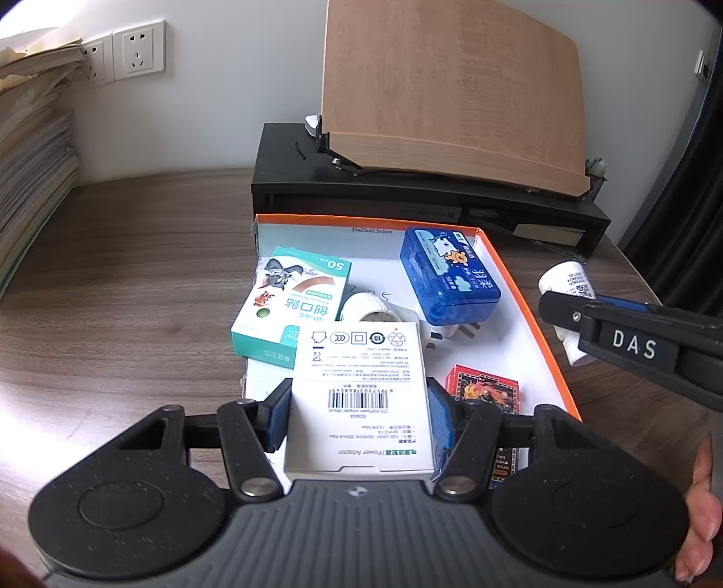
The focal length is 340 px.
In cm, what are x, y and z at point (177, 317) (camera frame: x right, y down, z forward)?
(-16.1, 0.7, 26.7)

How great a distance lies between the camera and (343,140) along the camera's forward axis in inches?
11.87

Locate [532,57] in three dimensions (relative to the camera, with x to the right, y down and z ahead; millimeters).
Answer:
(241, -350, 324)

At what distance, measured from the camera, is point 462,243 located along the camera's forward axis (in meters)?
0.29

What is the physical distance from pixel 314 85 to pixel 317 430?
46.3 centimetres

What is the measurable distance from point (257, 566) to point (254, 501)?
0.75 inches

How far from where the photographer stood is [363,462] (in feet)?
0.37

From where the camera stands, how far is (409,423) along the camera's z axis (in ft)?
0.40

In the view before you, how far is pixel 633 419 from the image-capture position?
0.26 meters

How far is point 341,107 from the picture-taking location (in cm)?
30.3

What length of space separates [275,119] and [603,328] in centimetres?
48.3

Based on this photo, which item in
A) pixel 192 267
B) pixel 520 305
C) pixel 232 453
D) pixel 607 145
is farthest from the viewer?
pixel 607 145

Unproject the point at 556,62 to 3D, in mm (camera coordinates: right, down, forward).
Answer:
(291, -364, 332)

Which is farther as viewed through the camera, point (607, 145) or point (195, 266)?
point (607, 145)

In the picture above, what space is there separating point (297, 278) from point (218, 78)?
350 mm

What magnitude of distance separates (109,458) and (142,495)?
0.70 inches

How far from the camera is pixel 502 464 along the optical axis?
197 millimetres

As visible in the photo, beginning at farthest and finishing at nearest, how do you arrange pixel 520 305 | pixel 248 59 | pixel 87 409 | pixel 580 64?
pixel 580 64 > pixel 248 59 > pixel 520 305 > pixel 87 409

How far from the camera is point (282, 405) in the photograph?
0.396 ft

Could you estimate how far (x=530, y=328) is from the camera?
0.26 metres

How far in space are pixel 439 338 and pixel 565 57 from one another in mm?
479

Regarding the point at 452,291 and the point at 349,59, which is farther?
the point at 349,59

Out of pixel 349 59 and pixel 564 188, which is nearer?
pixel 349 59
